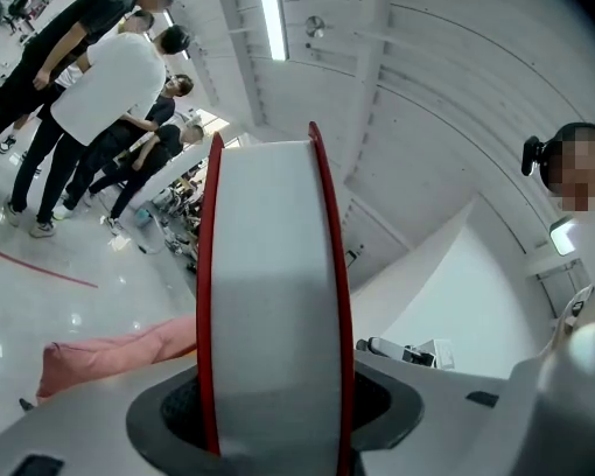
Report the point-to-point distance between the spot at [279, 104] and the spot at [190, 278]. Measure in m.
2.96 m

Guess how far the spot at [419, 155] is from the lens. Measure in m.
1.51 m

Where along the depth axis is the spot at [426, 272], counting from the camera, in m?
1.02 m

